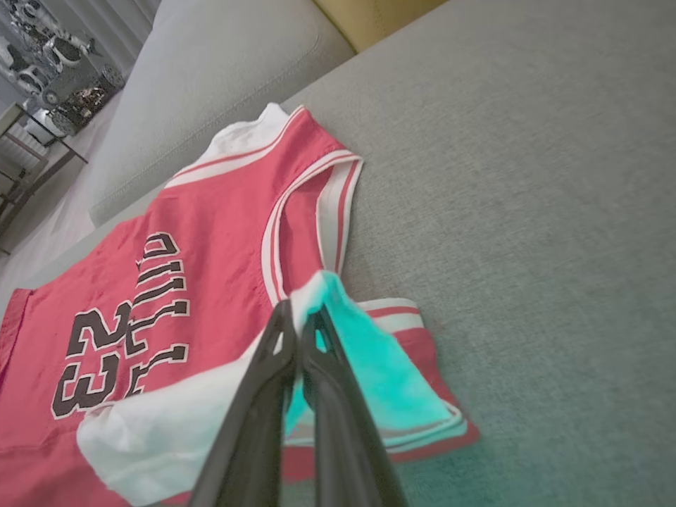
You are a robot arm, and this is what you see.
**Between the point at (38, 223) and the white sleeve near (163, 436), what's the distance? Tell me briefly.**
Around 2425 mm.

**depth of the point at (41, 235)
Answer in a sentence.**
It's roughly 1686 mm from the lens.

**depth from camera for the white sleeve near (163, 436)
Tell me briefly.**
Close to 112 mm.

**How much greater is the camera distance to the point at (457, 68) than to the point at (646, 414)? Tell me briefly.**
by 143 mm

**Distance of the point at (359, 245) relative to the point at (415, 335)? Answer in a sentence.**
It's about 68 mm.

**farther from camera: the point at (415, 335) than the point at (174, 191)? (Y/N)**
N

